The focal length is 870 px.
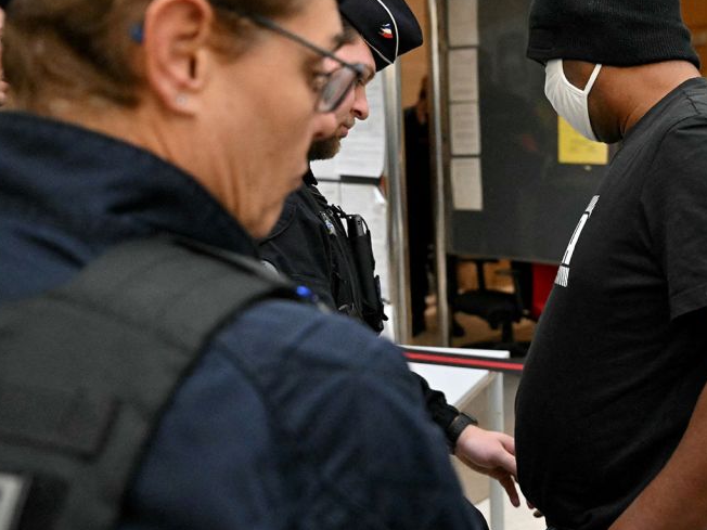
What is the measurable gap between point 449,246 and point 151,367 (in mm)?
4421

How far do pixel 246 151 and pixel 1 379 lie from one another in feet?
0.79

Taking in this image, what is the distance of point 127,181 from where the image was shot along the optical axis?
62cm

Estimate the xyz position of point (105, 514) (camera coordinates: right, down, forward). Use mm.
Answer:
(-135, 137, 519)

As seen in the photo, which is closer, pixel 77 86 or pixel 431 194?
pixel 77 86

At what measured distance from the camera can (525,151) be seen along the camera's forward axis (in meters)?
4.43

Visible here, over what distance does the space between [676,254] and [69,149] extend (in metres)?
0.84

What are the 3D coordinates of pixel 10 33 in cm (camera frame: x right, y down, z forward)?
(-27, -18, 71)

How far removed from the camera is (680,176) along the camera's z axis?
1.19 m

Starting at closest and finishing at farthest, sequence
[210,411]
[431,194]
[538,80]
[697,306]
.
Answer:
[210,411] → [697,306] → [538,80] → [431,194]

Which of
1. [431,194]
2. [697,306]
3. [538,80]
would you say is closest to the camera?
[697,306]

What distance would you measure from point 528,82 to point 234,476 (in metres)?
4.10

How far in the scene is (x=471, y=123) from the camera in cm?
462

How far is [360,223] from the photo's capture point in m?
1.85

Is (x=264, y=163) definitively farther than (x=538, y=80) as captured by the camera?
No

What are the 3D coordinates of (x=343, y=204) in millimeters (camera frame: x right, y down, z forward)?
(-39, -260, 3692)

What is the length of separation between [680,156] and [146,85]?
2.71 ft

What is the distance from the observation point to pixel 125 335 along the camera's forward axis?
0.55m

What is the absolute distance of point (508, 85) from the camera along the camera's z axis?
4.44m

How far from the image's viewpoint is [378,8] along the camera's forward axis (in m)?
1.74

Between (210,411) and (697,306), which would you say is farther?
(697,306)

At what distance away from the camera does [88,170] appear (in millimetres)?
628

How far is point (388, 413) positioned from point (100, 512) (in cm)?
18
